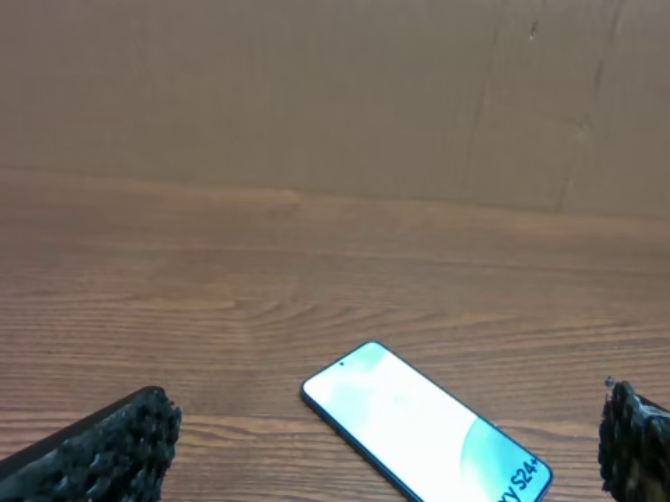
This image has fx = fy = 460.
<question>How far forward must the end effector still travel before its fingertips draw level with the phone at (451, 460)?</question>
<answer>approximately 4.7 in</answer>
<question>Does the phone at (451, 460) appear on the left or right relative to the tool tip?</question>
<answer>right</answer>
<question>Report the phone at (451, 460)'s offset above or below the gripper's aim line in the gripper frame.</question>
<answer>down 6.4 in</answer>
